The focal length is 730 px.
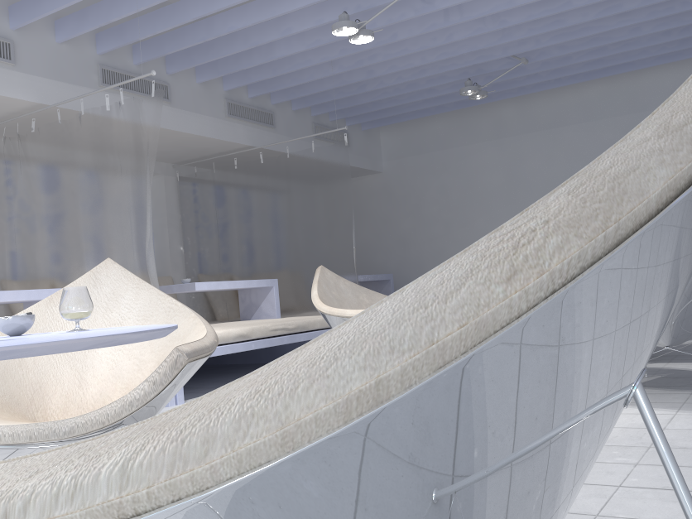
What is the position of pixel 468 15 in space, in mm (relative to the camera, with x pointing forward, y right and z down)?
(5308, 882, -1755)

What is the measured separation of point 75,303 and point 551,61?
20.0 ft

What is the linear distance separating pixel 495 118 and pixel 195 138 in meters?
3.58

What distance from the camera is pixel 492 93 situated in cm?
777

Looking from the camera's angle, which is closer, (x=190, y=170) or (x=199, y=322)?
(x=199, y=322)

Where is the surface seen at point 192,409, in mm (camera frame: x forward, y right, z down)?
(367, -77, 75)

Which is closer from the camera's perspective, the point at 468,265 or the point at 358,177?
the point at 468,265

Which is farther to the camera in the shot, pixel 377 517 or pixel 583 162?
pixel 583 162

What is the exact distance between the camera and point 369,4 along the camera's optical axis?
4.93 meters

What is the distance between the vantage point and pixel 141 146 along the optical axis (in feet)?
14.6

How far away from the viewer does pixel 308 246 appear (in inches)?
254

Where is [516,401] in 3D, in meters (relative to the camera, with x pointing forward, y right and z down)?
(0.42, 0.10, 0.08)

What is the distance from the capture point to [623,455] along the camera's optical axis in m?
2.27

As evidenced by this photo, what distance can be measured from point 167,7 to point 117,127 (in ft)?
3.27

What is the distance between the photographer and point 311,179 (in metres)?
6.40

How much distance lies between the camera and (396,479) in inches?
15.5

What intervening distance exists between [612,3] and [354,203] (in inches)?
170

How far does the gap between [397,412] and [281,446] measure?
0.06 m

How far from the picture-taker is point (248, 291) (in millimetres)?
6638

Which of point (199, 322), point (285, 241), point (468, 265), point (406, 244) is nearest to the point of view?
point (468, 265)

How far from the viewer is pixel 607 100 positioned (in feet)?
25.0

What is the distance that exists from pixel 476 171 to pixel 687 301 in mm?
5281

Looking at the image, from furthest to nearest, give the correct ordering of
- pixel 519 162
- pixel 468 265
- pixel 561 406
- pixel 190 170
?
pixel 519 162
pixel 190 170
pixel 561 406
pixel 468 265
